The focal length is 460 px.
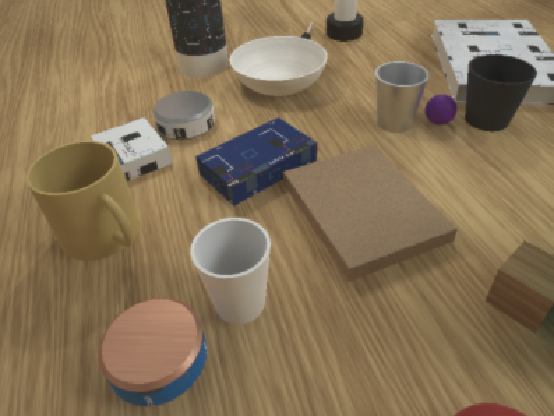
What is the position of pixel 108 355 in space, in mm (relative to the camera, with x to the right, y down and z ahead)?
(-136, 118, 376)

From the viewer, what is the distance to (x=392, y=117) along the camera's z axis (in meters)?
0.620

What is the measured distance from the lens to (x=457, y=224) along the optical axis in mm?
509

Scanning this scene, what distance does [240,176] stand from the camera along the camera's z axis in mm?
537

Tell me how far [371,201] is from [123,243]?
268 millimetres

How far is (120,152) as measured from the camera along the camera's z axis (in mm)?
586

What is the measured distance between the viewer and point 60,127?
0.687 metres

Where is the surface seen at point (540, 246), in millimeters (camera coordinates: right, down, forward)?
(277, 39, 480)

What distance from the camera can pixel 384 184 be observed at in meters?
0.531

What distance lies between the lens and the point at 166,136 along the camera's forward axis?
647 mm

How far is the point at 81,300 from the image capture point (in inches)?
18.06

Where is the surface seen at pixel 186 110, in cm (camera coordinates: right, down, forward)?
(-12.7, -13.6, 64.0)

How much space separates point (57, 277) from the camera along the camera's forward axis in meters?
0.482
